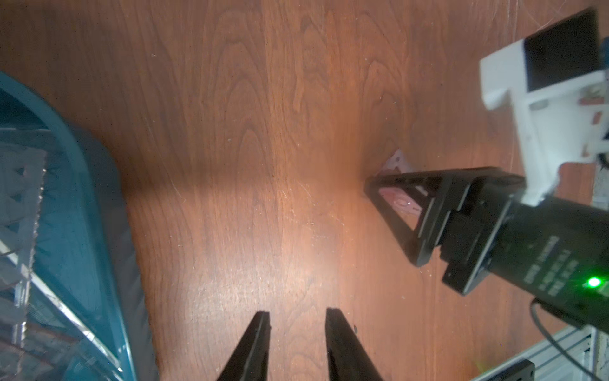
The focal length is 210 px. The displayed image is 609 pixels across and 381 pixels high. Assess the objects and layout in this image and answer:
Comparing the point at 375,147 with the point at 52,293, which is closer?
the point at 52,293

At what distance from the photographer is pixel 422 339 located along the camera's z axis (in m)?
0.274

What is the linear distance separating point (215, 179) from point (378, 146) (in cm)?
16.4

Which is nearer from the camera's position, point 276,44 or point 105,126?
point 105,126

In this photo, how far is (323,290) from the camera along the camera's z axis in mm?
221

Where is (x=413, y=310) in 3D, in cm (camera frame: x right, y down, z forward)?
(13.9, 13.6, 26.3)

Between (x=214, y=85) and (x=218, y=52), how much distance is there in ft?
0.081

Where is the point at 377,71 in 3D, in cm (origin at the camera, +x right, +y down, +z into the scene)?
(7.8, -11.5, 21.7)

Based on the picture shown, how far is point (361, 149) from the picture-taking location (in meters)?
0.219

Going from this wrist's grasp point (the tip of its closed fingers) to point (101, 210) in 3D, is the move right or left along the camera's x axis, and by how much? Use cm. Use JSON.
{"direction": "left", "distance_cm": 9.6}

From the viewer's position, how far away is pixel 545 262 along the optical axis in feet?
0.408

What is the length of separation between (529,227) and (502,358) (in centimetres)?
35.6

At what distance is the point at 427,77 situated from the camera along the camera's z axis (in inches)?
9.30

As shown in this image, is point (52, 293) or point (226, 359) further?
point (226, 359)

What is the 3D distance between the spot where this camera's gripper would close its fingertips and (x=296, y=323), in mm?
139

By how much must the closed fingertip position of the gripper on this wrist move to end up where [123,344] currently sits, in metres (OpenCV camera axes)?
(-0.090, 0.021, 0.012)

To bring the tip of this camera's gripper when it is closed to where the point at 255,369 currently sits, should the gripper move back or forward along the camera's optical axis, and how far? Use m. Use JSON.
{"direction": "back", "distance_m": 0.028}

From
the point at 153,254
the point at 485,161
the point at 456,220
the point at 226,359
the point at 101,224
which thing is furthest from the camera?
the point at 485,161

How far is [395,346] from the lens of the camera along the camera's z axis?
0.260 meters

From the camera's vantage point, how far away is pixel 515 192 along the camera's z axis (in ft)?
0.412

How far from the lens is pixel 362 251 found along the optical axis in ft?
0.758

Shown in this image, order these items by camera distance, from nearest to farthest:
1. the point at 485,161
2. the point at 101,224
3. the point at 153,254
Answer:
the point at 101,224 < the point at 153,254 < the point at 485,161

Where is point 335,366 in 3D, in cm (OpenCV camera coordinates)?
(1.2, 5.4, 7.0)

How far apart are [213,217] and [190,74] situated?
0.108 meters

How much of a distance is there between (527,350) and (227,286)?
50.2 centimetres

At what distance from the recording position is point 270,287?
0.202m

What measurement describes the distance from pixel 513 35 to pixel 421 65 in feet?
0.519
